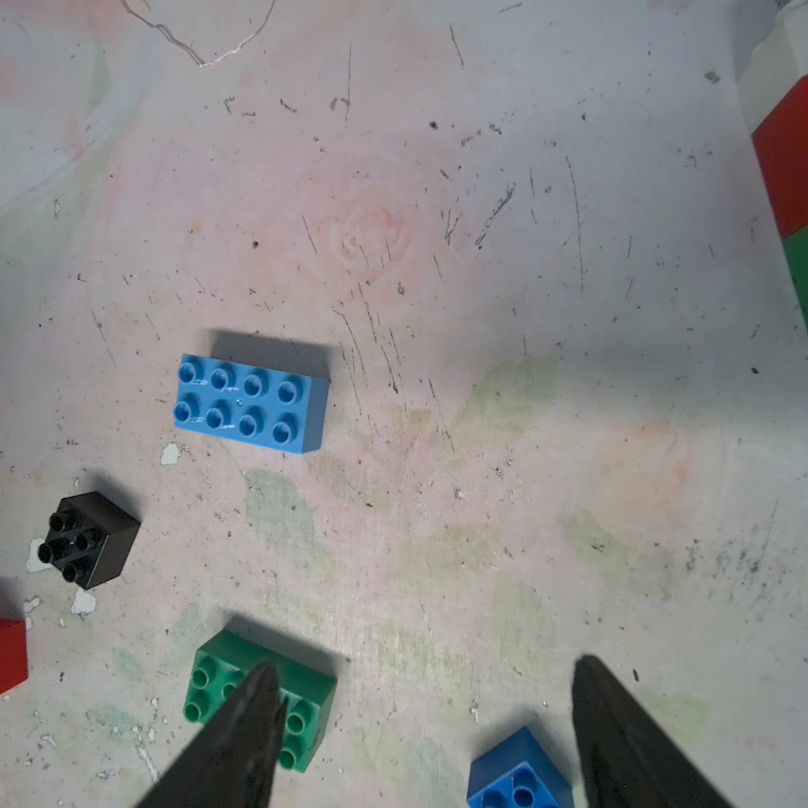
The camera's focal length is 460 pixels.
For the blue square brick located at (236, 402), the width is 3.1 cm.
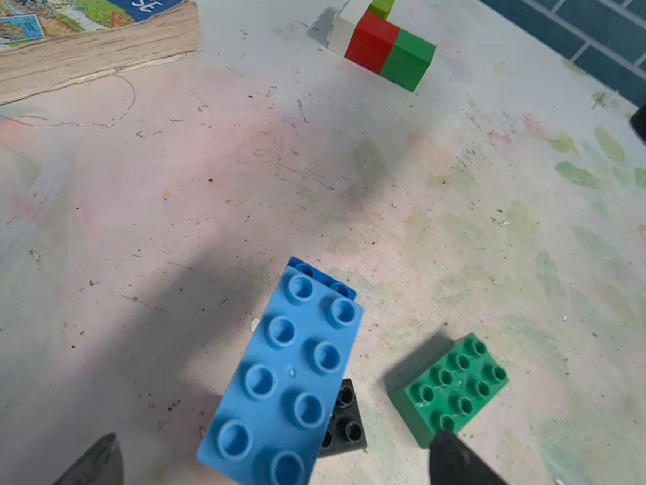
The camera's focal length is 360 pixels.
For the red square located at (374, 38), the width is 3.9 cm.
